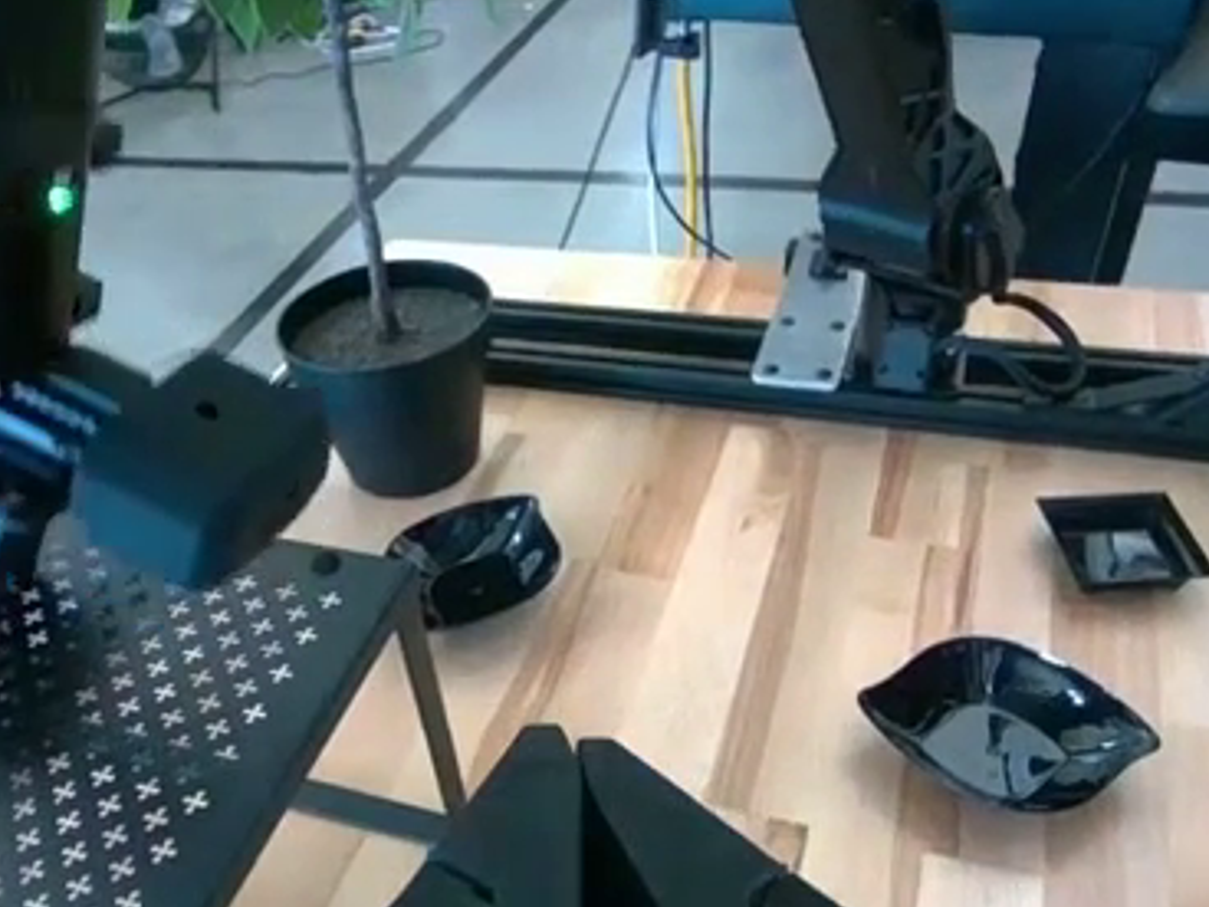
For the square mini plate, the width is 2.5 inches.
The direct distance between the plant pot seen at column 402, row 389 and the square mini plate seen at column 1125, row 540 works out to 14.3 inches.
